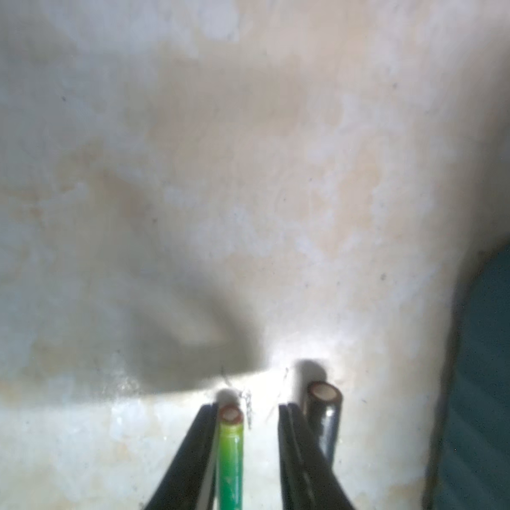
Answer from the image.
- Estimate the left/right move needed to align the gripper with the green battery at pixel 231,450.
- Left by 0.9 centimetres.
